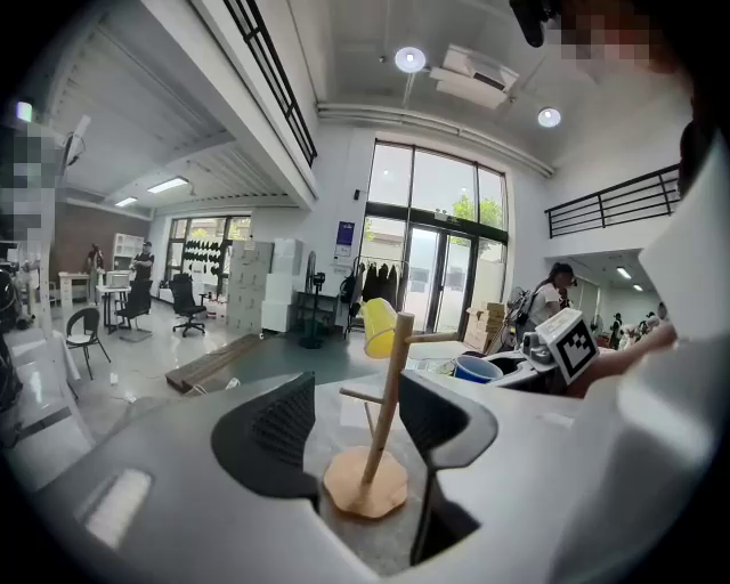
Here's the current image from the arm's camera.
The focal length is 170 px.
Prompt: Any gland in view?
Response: No

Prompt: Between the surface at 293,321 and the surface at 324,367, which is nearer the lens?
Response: surface at 324,367

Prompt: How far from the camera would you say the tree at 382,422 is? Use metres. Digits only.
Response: 0.20

